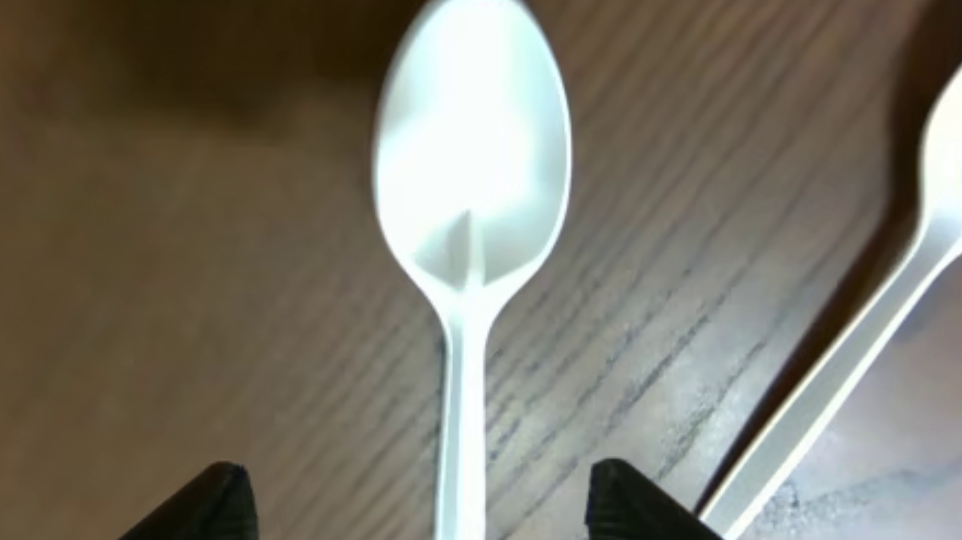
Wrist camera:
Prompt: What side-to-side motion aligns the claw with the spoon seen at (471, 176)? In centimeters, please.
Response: 1.2 cm right.

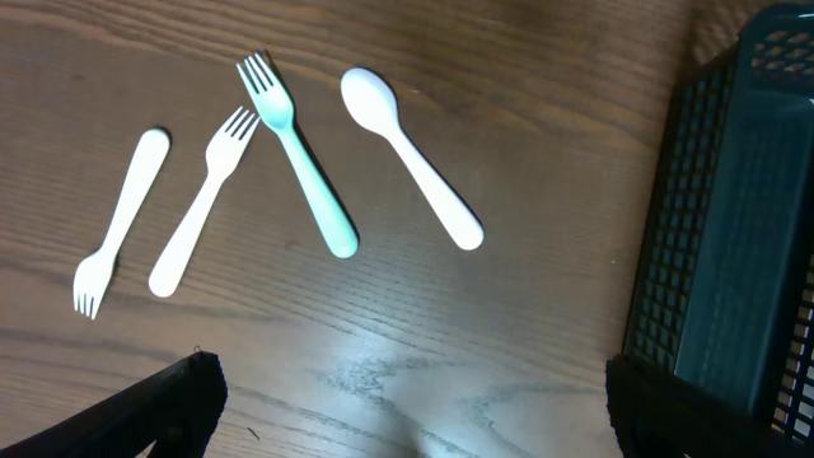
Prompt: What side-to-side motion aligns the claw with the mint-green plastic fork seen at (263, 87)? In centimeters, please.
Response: 10.9 cm left.

